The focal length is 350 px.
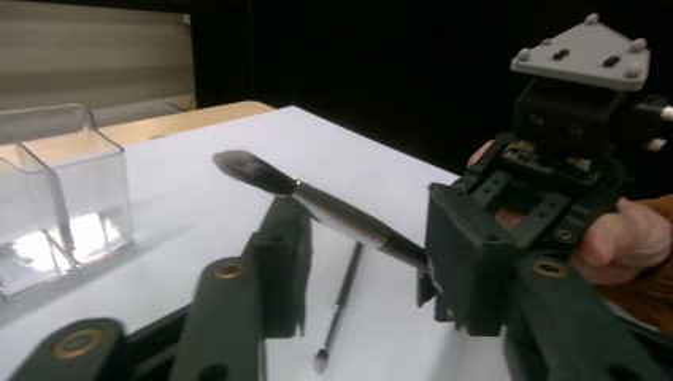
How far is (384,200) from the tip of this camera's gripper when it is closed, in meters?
0.315

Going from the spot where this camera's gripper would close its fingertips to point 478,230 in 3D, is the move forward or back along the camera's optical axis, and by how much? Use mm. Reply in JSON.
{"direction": "back", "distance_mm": 37}

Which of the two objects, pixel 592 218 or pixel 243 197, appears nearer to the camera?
pixel 592 218

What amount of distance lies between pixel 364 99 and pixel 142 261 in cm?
102.8

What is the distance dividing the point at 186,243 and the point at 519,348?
28.2 centimetres

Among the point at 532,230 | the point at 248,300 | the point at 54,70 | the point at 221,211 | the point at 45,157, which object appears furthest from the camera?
the point at 54,70

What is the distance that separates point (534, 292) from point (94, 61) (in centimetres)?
168.9

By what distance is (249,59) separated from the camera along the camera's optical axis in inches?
56.58

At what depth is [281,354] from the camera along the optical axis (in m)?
0.228

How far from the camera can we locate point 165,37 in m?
1.537

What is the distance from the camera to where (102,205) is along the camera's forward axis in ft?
0.802

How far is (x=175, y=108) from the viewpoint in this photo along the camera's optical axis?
1.843 meters

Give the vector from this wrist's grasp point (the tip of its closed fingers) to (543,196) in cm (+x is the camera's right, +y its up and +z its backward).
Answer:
(10.3, 0.4, -7.3)

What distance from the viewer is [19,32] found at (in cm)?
111.2

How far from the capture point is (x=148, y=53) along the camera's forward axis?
1503mm

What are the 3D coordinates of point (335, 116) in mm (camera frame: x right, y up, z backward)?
(-6, 278, -1297)

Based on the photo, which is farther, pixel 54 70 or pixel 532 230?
pixel 54 70

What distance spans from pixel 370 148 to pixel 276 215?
482 millimetres

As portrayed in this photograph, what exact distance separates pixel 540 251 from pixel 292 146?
39.1 centimetres

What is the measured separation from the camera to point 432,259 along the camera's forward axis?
0.110 meters

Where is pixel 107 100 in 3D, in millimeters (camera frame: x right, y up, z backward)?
(-969, 378, -1439)

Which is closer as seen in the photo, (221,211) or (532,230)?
(532,230)

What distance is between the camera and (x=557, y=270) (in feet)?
0.226

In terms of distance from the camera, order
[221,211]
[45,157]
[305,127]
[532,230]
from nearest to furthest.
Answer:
[532,230]
[45,157]
[221,211]
[305,127]

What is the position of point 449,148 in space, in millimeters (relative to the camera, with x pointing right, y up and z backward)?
(356, 133, -1087)

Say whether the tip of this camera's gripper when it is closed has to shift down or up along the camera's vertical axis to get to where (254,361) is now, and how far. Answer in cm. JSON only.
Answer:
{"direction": "down", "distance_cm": 1.7}
